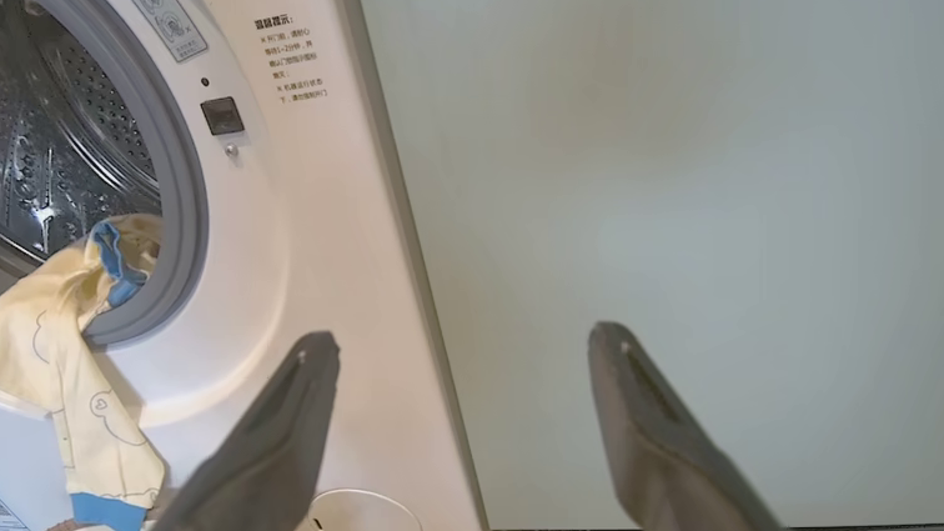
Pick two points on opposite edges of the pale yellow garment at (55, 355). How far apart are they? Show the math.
Physical size ≈ 20.8 cm
Endpoints: (33, 272), (94, 494)
Size in the image = sqrt((94 - 33)^2 + (494 - 272)^2) = 230 px
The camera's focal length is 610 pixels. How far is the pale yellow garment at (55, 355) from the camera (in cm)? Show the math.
Depth = focal length * physical size / size in the image = 610 * 20.8 / 230 = 55.2 cm
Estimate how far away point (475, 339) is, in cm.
43.7
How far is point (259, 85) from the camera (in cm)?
35.2
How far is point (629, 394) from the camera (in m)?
0.090
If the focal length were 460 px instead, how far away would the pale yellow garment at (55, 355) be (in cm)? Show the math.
Depth = focal length * physical size / size in the image = 460 * 20.8 / 230 = 41.6 cm
